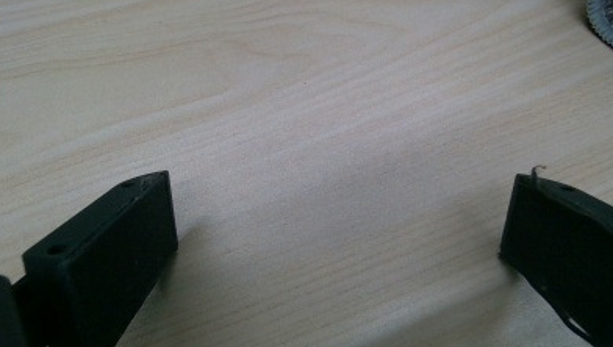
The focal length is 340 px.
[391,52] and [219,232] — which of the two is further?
[391,52]

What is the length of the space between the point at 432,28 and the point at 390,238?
0.090m

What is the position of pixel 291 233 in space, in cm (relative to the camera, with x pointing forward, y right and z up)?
(10.0, -0.4, -1.8)

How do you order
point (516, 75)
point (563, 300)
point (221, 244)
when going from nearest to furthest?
point (563, 300)
point (221, 244)
point (516, 75)

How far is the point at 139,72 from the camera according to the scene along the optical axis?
128 mm

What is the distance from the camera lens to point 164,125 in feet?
0.384

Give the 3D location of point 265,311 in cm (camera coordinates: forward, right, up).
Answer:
(9.1, -1.1, -3.7)

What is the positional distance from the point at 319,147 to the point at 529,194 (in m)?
0.061

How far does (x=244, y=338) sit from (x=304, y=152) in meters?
0.057

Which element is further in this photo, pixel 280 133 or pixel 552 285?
pixel 280 133

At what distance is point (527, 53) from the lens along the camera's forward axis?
0.426ft

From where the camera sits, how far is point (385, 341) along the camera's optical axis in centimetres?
8.7

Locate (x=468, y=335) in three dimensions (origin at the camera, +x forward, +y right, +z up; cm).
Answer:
(8.8, 4.2, -4.2)

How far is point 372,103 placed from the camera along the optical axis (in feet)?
0.394

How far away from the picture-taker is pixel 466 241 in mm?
98

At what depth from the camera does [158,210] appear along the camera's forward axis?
79mm

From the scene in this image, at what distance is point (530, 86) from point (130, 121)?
14.4 centimetres

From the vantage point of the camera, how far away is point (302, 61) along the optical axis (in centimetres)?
12.9

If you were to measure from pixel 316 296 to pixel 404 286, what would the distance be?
0.024 m

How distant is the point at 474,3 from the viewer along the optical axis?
0.143 m

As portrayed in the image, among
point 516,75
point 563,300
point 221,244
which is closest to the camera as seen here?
point 563,300

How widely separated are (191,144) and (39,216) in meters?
0.049

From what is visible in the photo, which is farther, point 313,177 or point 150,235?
point 313,177
